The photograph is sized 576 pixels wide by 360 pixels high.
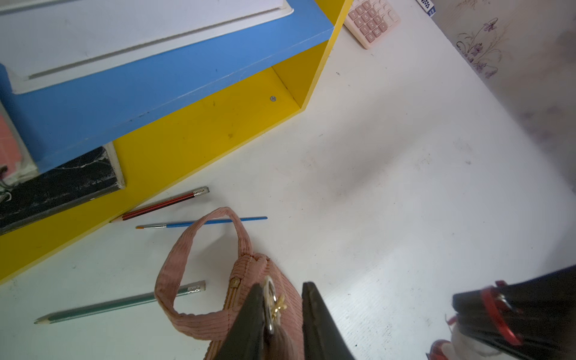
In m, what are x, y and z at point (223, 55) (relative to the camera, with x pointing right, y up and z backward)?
(-0.051, 0.096, -0.170)

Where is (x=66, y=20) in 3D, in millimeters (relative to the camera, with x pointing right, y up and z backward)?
(-130, 88, -120)

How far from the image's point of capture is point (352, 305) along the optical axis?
27.2 centimetres

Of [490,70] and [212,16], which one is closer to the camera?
[212,16]

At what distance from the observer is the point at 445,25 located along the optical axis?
1.693 ft

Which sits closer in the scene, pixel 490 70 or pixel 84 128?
pixel 84 128

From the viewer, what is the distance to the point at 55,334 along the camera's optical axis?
21.4 cm

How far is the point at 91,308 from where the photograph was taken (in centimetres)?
22.3

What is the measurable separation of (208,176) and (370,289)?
10.60 inches

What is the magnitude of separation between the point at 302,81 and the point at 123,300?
0.338 meters

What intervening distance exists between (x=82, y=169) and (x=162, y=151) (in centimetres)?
8.2

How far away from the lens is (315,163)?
315mm

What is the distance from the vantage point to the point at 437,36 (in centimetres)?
44.3

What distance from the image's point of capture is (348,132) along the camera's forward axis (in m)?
0.340

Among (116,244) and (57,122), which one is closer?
(57,122)

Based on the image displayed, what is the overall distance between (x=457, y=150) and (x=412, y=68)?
0.172 m

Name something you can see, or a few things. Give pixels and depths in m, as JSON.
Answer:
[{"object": "green pencil", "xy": [118, 303], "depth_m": 0.229}, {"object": "red pencil", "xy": [165, 204], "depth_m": 0.258}, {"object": "blue paintbrush", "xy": [219, 221], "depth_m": 0.269}]

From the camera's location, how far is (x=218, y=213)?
0.879ft
